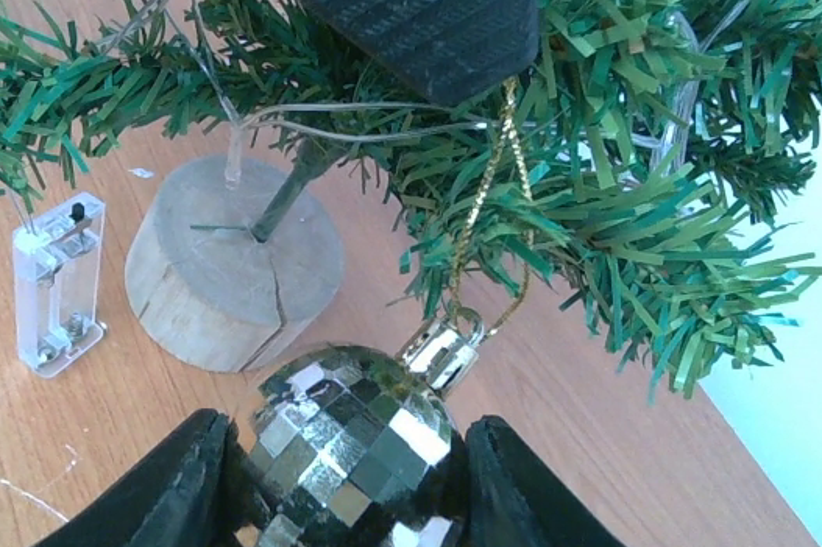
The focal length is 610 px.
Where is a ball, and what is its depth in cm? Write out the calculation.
Position in the image: (345, 482)
Edges: (223, 476), (467, 476)
Size in the image = 467 - 223 = 244 px
Actual size: about 3.3 cm
Depth = focal length * actual size / size in the image = 610 * 3.3 / 244 = 8.2 cm
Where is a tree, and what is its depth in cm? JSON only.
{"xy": [683, 74], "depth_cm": 9.6}
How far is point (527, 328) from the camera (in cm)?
42.4
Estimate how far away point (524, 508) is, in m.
0.065
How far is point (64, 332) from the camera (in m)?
0.247
